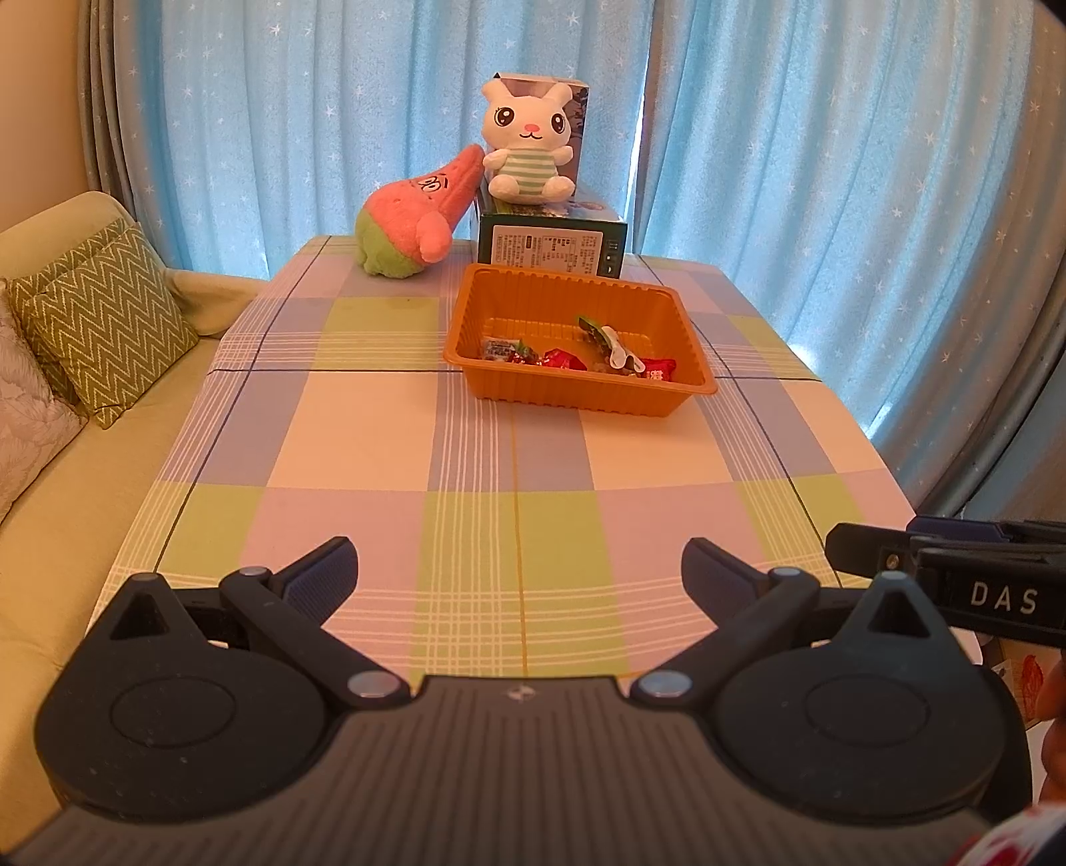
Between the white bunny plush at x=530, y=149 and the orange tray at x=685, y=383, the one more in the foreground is the orange tray.
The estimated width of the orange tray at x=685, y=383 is 11.0 in.
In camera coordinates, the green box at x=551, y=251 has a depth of 26.3 in.
